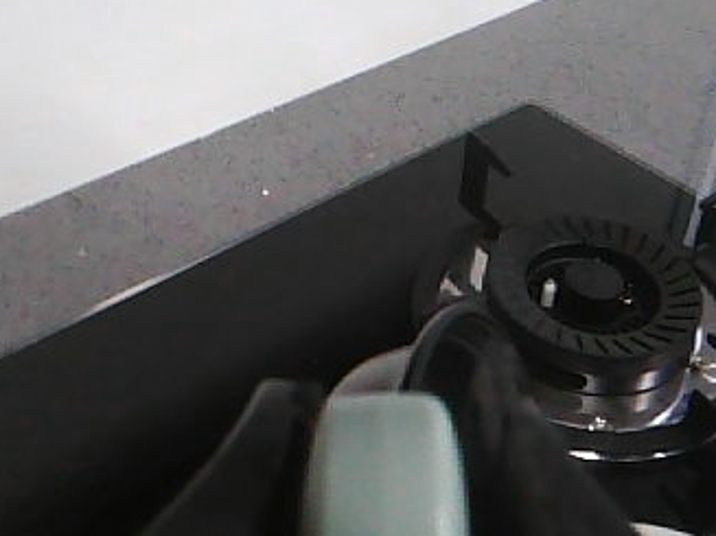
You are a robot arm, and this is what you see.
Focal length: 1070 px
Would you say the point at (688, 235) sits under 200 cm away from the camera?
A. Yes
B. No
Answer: A
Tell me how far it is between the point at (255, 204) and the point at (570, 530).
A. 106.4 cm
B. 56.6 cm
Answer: B
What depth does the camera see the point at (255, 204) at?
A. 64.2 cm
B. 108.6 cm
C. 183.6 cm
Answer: A
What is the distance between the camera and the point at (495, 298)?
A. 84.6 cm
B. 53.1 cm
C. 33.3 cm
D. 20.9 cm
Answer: B
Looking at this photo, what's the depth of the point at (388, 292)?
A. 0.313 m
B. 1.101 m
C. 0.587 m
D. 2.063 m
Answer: C
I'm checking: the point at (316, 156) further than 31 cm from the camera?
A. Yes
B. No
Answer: A
